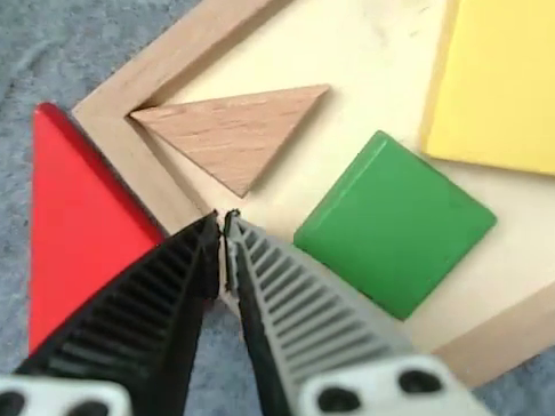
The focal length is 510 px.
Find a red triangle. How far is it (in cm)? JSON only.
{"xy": [91, 230], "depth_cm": 13.6}
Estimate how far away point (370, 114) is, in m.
0.13
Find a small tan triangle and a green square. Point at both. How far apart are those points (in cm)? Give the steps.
Small tan triangle: at (231, 136), depth ≈ 12.8 cm
Green square: at (393, 226), depth ≈ 12.6 cm
Gap in the image plane ≈ 4.5 cm
Depth gap = 12.8 - 12.6 = 0.2 cm
Total distance = sqrt(gap in the image plane^2 + depth gap^2) = sqrt(4.5^2 + 0.2^2) = 4.5 cm
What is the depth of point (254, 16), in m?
0.12
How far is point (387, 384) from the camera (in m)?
0.07
